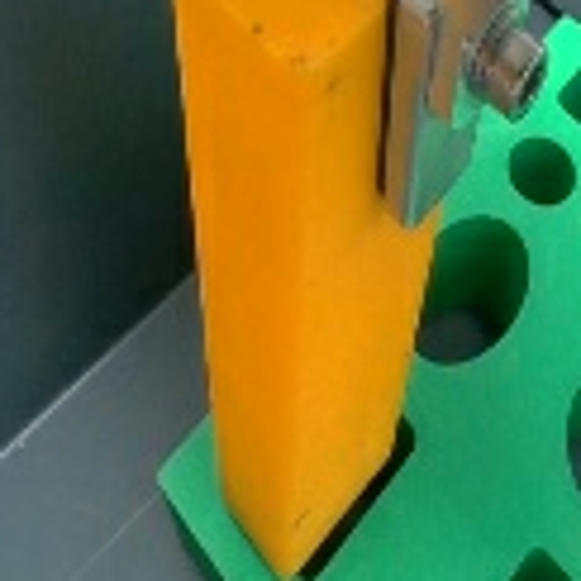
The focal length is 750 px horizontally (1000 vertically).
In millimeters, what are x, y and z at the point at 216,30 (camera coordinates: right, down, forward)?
(-11, -31, 116)

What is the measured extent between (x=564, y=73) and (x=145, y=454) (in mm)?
211

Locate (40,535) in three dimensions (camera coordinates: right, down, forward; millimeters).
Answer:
(-96, 70, 290)

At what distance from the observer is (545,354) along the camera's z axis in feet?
0.839

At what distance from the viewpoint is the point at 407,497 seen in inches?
9.39

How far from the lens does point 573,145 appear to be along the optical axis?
0.292 m

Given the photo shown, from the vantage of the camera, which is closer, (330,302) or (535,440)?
(330,302)

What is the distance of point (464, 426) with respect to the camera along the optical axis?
247mm

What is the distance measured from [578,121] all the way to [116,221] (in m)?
0.204

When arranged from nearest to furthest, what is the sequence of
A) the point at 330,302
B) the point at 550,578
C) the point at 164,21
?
the point at 330,302 < the point at 550,578 < the point at 164,21

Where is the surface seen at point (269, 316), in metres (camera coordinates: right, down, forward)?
(-0.004, 0.004, 0.150)

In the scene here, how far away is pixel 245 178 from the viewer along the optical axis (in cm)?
13.0

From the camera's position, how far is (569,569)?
22.7 centimetres

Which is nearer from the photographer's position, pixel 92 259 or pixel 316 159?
pixel 316 159

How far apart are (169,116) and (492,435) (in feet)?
0.510

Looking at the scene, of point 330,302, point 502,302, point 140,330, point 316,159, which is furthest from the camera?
point 140,330

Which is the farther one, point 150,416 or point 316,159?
point 150,416

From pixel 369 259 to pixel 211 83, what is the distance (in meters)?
0.045

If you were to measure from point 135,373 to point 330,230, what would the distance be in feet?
0.654

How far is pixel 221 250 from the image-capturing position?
0.151m

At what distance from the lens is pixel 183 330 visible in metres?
0.323

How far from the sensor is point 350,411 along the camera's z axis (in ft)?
0.619

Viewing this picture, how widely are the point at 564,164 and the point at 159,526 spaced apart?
0.631 feet
